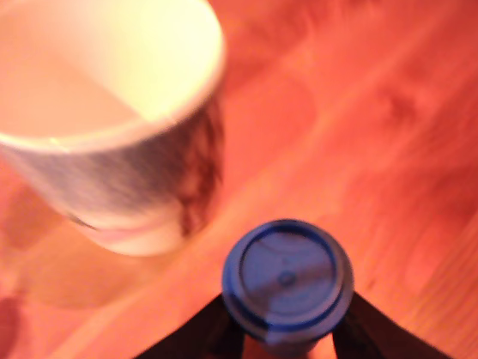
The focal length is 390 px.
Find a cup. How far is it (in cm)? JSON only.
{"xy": [287, 277], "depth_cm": 10.4}
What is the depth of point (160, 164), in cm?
11.9
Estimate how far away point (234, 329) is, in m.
0.106
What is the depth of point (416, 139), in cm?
21.4
